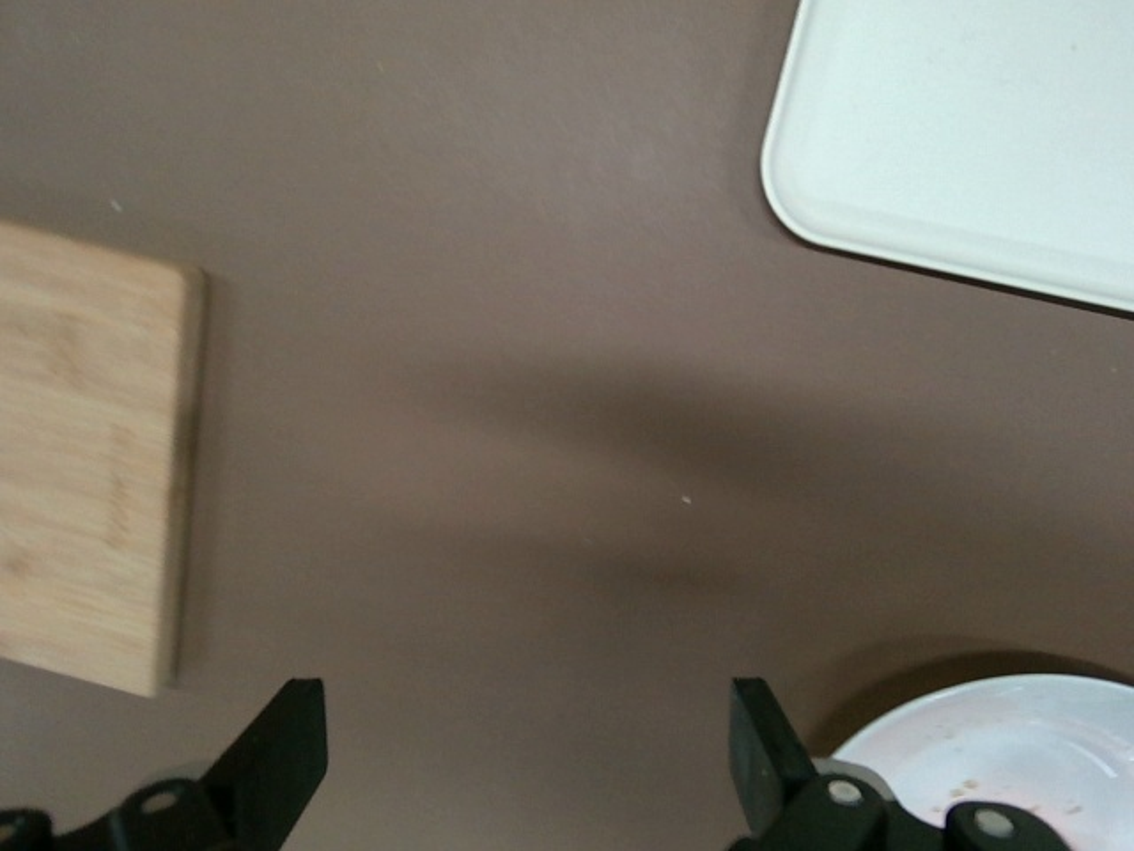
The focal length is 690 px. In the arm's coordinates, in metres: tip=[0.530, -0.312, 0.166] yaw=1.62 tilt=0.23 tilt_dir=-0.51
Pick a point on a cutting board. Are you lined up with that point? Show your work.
Cutting board: pixel (100, 323)
Going straight down, the gripper lands at: (595, 459)
Offset right in the image ≈ -0.239 m
Offset up in the image ≈ 0.070 m
Image right, in the arm's axes = (cos(yaw), sin(yaw)) = (cos(1.62), sin(1.62)) = (-0.049, 0.999)
Image up, in the arm's axes = (-sin(yaw), cos(yaw)) = (-0.999, -0.049)
Move = offset right * image right + offset up * image up = -0.239 * (-0.049, 0.999) + 0.070 * (-0.999, -0.049) = (-0.058, -0.242) m
Target = tip + move = (0.530, -0.312) + (-0.058, -0.242) = (0.472, -0.554) m
Length of the move = sqrt((-0.058)^2 + (-0.242)^2) = 0.249 m
Lined up (within 0.02 m)? 0.249 >= 0.02, so no
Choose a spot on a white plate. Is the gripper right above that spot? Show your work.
White plate: pixel (1040, 743)
Going straight down, the gripper lands at: (595, 459)
Offset right in the image ≈ 0.219 m
Offset up in the image ≈ -0.139 m
Image right, in the arm's axes = (cos(yaw), sin(yaw)) = (cos(1.62), sin(1.62)) = (-0.049, 0.999)
Image up, in the arm's axes = (-sin(yaw), cos(yaw)) = (-0.999, -0.049)
Move = offset right * image right + offset up * image up = 0.219 * (-0.049, 0.999) + (-0.139) * (-0.999, -0.049) = (0.128, 0.226) m
Target = tip + move = (0.530, -0.312) + (0.128, 0.226) = (0.658, -0.086) m
Length of the move = sqrt(0.128^2 + 0.226^2) = 0.260 m
Lined up (within 0.02 m)? 0.260 >= 0.02, so no
